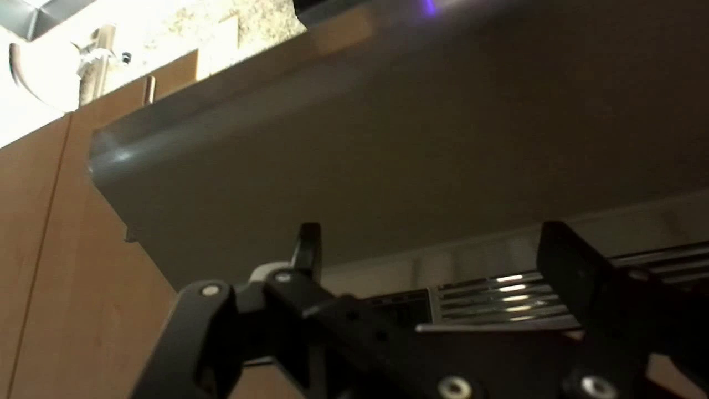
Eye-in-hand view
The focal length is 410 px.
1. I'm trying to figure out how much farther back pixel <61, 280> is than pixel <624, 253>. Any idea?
25.4 centimeters
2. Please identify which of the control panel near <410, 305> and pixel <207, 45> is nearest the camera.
the control panel near <410, 305>
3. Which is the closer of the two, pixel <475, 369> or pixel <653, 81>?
pixel <475, 369>
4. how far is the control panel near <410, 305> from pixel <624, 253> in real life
13.8 centimeters
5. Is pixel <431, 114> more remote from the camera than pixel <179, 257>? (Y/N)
N
